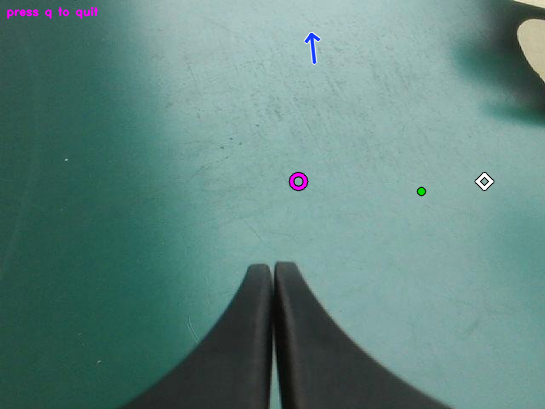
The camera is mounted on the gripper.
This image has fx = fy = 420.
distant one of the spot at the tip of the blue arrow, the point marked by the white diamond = the spot at the tip of the blue arrow
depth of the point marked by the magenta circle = 357 mm
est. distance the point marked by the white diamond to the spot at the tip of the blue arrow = 247 mm
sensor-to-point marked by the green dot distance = 353 mm
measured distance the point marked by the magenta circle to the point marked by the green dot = 102 mm
